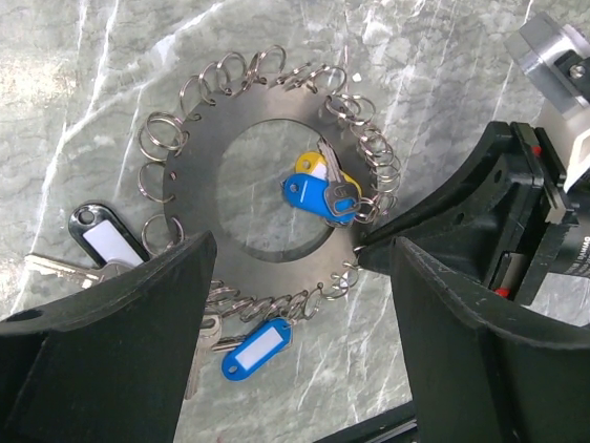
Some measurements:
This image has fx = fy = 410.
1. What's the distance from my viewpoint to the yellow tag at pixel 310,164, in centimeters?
about 25.8 centimeters
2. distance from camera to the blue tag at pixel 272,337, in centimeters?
about 26.1 centimeters
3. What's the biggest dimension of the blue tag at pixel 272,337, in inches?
about 2.0 inches
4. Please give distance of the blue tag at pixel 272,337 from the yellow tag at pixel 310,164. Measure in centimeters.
about 11.2 centimeters
